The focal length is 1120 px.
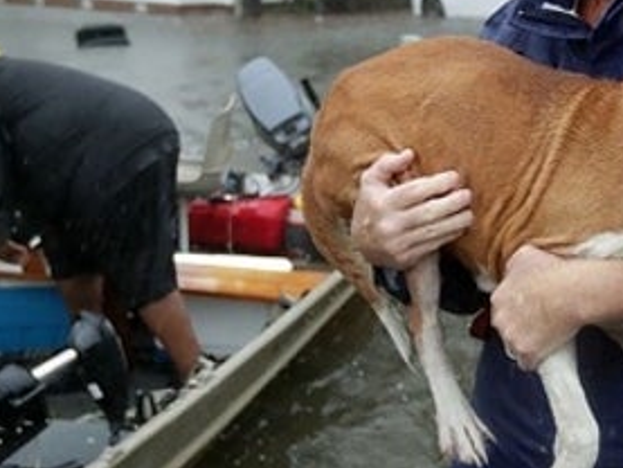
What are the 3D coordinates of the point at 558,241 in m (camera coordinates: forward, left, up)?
(2.17, -0.49, -0.02)

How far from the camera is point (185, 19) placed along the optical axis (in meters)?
26.6

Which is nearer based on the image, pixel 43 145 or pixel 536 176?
pixel 536 176

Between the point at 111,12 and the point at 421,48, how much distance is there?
89.2ft

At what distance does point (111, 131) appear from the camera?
556 centimetres

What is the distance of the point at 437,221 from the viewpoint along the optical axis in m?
2.23

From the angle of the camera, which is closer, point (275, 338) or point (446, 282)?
point (446, 282)

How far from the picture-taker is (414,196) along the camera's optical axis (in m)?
2.23

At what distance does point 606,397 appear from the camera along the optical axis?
91.7 inches

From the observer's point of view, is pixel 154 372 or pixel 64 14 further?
pixel 64 14

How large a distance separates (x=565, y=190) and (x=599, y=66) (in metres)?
0.38

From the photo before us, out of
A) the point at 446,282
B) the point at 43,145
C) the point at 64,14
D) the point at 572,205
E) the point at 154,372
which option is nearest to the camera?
the point at 572,205

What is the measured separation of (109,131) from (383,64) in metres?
3.22

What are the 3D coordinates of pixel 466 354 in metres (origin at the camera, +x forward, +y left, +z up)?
(7.39, -1.04, -0.80)

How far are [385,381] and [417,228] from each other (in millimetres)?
4972

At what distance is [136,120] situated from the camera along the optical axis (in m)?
5.63

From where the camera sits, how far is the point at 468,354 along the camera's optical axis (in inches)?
291

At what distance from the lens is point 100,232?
18.5ft

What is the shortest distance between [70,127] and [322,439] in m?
2.25

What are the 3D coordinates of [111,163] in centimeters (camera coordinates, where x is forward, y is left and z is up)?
(553, 95, 34)

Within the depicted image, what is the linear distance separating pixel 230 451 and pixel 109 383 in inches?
56.8

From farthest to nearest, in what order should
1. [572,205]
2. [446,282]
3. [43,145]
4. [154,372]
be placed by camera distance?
[154,372] → [43,145] → [446,282] → [572,205]

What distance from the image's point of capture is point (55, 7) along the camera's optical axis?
1189 inches
